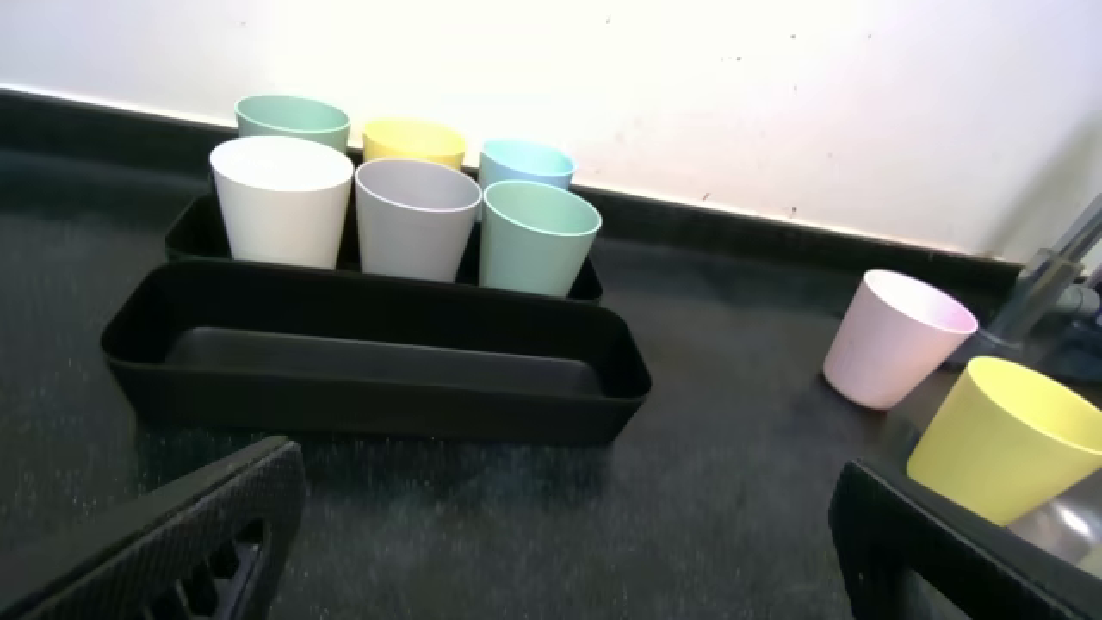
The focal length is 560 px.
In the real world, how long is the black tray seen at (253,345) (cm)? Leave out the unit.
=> 26.5
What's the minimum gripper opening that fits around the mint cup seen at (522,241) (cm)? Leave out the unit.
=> 6.6
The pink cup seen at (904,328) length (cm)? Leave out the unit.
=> 10.0
